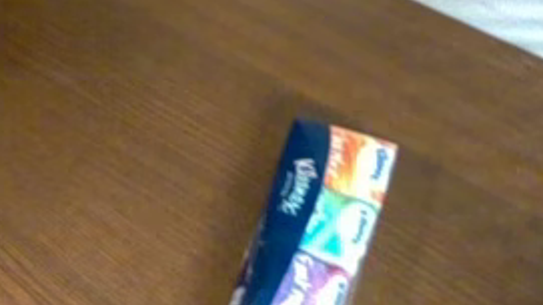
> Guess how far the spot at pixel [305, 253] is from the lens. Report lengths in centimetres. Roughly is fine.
41
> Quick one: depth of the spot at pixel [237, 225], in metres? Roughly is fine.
0.49
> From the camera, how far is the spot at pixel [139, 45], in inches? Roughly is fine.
22
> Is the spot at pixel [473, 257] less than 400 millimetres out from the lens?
nope
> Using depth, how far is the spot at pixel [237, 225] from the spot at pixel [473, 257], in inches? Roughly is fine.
7
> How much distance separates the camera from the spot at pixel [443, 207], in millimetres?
519
